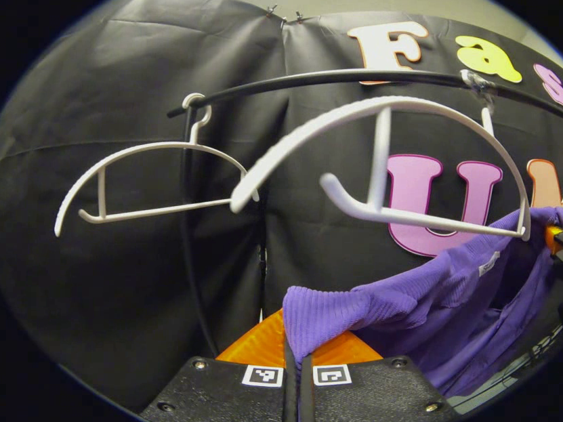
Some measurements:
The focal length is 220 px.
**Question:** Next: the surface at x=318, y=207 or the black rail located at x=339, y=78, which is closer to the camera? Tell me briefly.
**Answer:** The black rail located at x=339, y=78 is the nearer one.

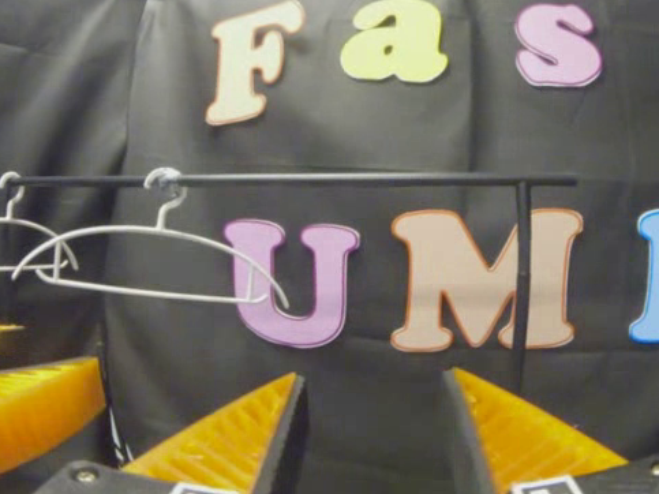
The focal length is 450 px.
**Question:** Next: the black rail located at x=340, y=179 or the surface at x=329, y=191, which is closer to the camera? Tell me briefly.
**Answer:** The black rail located at x=340, y=179 is the nearer one.

